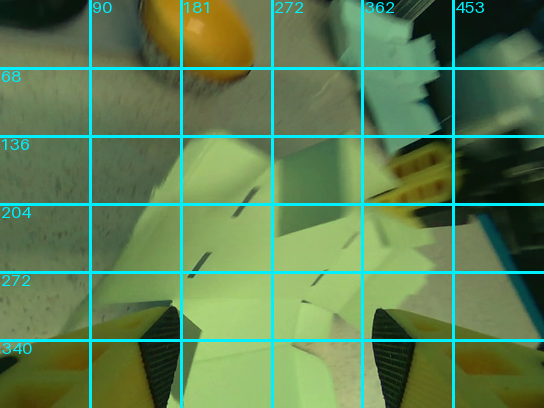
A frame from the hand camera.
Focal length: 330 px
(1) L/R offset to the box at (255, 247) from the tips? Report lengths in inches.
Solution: 0.5 inches left
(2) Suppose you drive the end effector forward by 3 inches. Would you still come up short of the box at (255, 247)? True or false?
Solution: true
